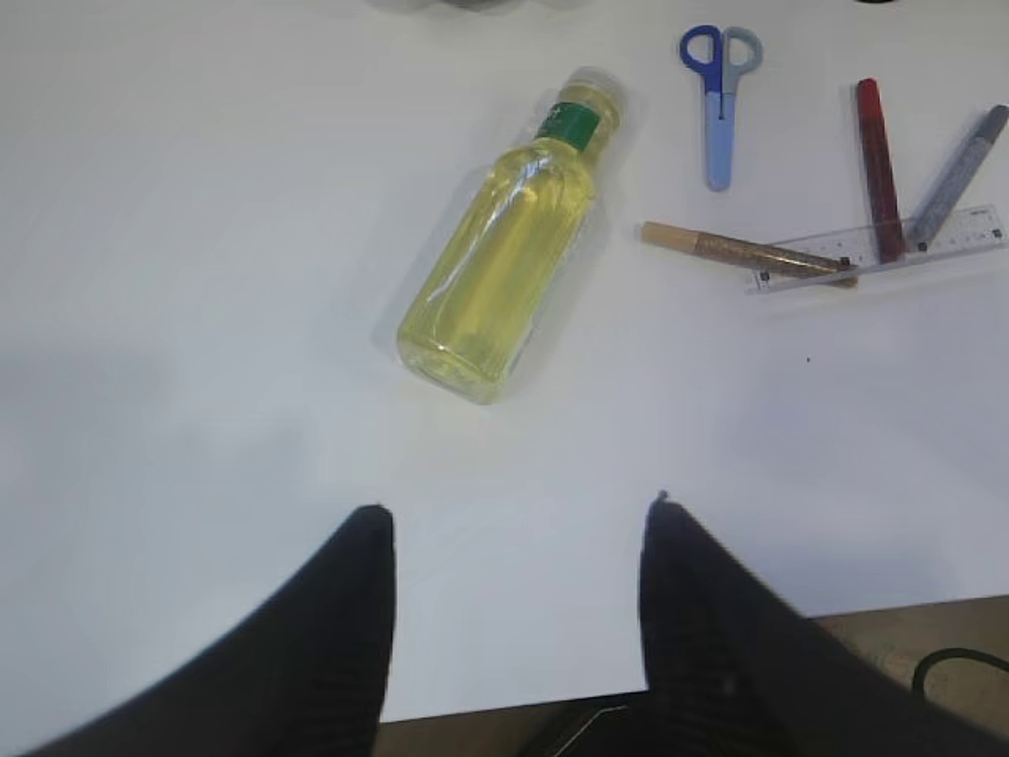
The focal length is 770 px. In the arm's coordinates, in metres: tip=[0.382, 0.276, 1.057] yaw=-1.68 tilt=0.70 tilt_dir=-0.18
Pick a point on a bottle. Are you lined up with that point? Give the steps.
Bottle: pixel (467, 324)
Where the gripper would land if lowered vertically: (474, 601)
Offset right in the picture ≈ -0.008 m
Offset up in the picture ≈ 0.130 m
Picture right, in the arm's axes = (cos(yaw), sin(yaw)) = (cos(-1.68), sin(-1.68)) = (-0.109, -0.994)
Picture up, in the arm's axes = (-sin(yaw), cos(yaw)) = (0.994, -0.109)
Move = offset right × picture right + offset up × picture up = -0.008 × (-0.109, -0.994) + 0.130 × (0.994, -0.109) = (0.130, -0.006) m
Goal = tip + move = (0.382, 0.276) + (0.130, -0.006) = (0.512, 0.270) m
Length of the move = √(0.130² + (-0.006)²) = 0.130 m
Lined up (within 0.02 m)? 0.130 ≥ 0.02, so no
